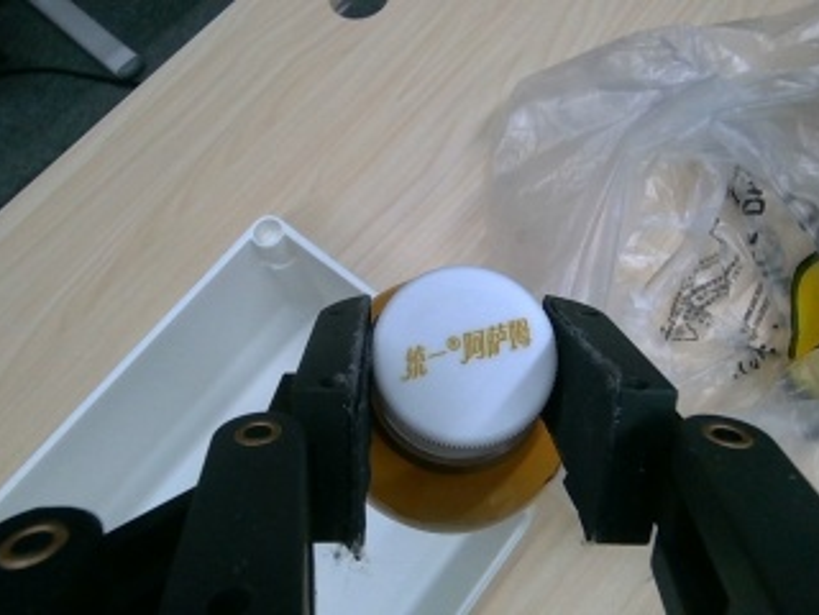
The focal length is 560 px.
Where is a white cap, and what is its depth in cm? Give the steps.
Location: (464, 344)
Edges: (465, 267), (465, 462)
Size in pixels = 462 - 267 = 195 px
Real size ≈ 3.3 cm
Depth = focal length · real size / size in pixels = 560 · 3.3 / 195 = 9.5 cm
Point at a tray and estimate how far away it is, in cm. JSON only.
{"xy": [116, 459], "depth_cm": 31.7}
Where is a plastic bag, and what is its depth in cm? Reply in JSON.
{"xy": [705, 203], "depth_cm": 36.1}
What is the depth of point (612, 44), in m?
0.358
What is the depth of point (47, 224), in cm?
40.9
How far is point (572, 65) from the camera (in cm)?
35.9
